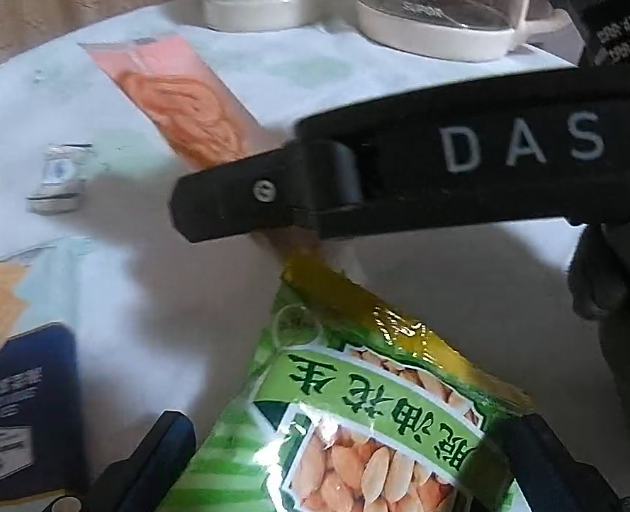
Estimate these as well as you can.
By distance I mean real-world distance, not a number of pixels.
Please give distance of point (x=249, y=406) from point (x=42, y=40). roughly 92.8 centimetres
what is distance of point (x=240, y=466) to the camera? roughly 8.5 centimetres
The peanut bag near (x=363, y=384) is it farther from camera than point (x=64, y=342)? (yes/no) no
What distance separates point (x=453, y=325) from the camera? roughly 15.2 centimetres
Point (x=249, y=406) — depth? roughly 9.4 centimetres
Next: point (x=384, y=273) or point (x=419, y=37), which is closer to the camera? point (x=384, y=273)
